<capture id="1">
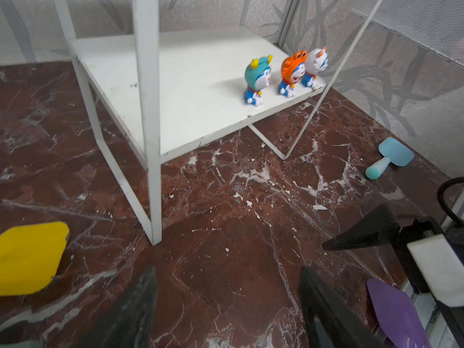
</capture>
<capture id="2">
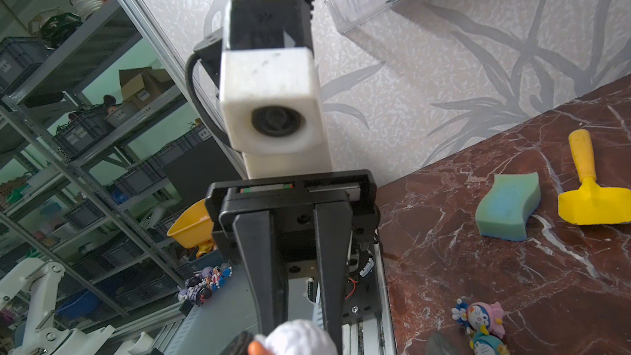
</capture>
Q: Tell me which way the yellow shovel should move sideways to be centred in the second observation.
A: left
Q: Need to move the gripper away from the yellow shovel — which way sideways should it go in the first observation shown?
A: right
